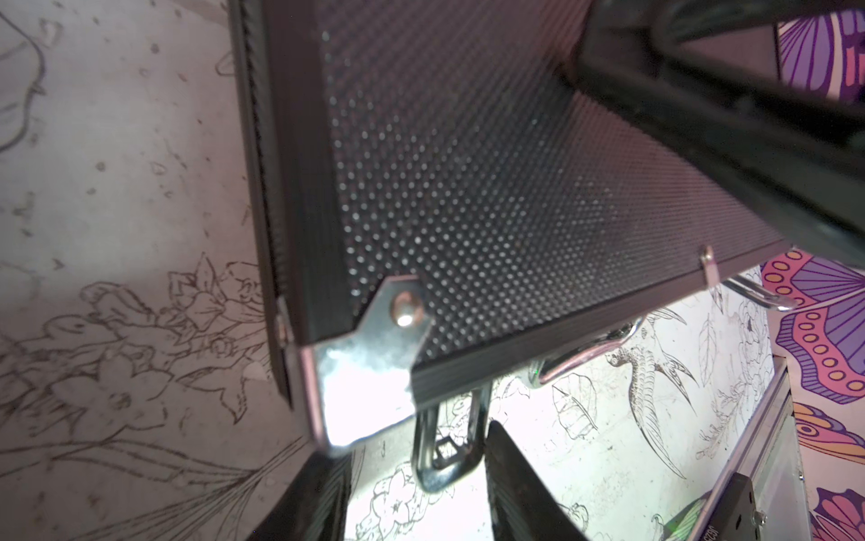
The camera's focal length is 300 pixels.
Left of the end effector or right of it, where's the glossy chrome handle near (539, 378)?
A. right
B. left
A. right
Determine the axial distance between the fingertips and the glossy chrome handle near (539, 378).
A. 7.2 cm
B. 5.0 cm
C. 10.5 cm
B. 5.0 cm
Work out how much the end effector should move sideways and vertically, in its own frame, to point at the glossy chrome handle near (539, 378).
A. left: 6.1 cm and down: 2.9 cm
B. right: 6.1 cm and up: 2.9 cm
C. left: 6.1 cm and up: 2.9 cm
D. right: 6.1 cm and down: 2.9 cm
D. right: 6.1 cm and down: 2.9 cm
